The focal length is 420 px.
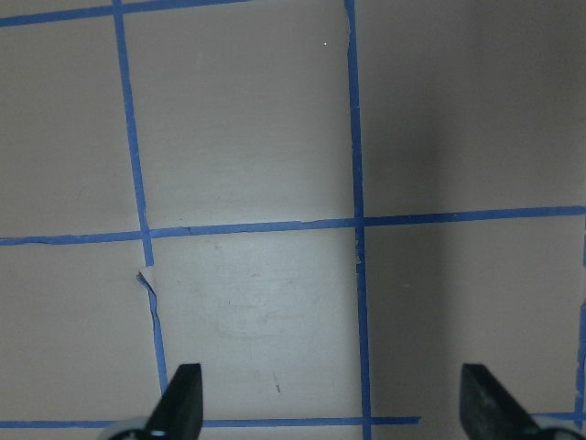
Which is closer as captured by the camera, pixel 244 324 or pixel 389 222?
pixel 389 222

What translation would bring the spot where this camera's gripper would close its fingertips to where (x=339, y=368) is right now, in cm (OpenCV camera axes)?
(3.7, 11.5, 33.3)

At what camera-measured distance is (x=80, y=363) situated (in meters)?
0.52

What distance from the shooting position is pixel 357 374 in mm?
493

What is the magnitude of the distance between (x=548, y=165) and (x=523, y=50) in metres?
0.12

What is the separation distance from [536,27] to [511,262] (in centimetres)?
24.1

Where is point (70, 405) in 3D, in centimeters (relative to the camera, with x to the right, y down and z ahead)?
(-28.2, 23.2, 52.6)

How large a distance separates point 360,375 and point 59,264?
1.227ft

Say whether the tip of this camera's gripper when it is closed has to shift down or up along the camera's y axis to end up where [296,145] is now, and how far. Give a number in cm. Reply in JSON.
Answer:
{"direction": "up", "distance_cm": 13.7}

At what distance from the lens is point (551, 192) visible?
444mm

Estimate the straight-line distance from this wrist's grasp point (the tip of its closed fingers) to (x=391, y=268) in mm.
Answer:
322

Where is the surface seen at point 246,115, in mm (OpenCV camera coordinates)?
(-54, -111, 451)

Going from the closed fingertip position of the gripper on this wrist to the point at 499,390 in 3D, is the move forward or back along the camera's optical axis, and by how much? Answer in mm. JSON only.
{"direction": "back", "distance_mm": 35}

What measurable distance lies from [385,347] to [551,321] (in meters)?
0.18

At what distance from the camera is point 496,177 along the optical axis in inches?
17.53

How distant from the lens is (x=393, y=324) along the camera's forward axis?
48.0 centimetres

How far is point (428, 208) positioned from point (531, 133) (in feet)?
0.42

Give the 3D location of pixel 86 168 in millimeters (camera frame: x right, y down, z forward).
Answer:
(-235, -57, 473)

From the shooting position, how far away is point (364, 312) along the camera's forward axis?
480 mm

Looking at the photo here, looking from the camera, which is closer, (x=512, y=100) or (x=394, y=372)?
(x=512, y=100)

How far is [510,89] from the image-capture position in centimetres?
43.0

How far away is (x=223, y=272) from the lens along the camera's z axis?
483mm

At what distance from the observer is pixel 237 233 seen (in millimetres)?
474

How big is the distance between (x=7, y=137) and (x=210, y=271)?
0.27 m

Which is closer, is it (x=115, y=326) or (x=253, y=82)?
(x=253, y=82)
